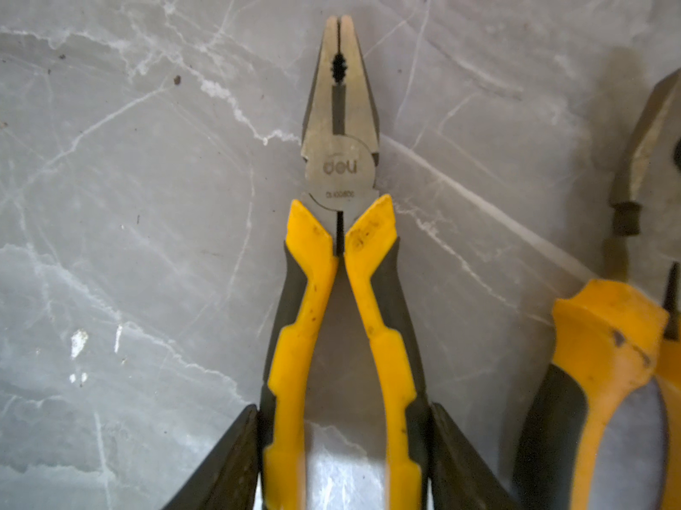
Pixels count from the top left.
how far the yellow pliers at (340, 167) from the table at (97, 221)
A) 17.2 centimetres
B) 9.5 centimetres
C) 31.1 centimetres
=> B)
The yellow pliers at (340, 167): more than 5 centimetres from the lens or not?
A) No
B) Yes
=> B)
Please determine how far apart pixel (382, 458) and pixel (489, 259) are.
A) 7.3 centimetres
B) 1.2 centimetres
C) 4.0 centimetres
D) 2.2 centimetres
=> A)
Tell me the distance from the viewpoint to pixel (531, 233).
A) 20.8 centimetres
B) 2.1 centimetres
C) 9.6 centimetres
D) 4.5 centimetres
=> C)
How far does the table at (97, 221) lie from the point of view of this shot?
A) 10.7 centimetres
B) 21.8 centimetres
=> A)
How far does the camera sit from pixel (107, 452)?
A) 10.6 centimetres
B) 22.1 centimetres
=> A)
What's the distance from my viewpoint to pixel (382, 458)?
A) 9.9 centimetres
B) 6.1 centimetres
C) 16.0 centimetres
=> A)
what is distance of pixel (299, 176) to the camera
A) 10.2 centimetres
B) 6.5 centimetres
C) 24.9 centimetres
D) 16.0 centimetres
=> A)
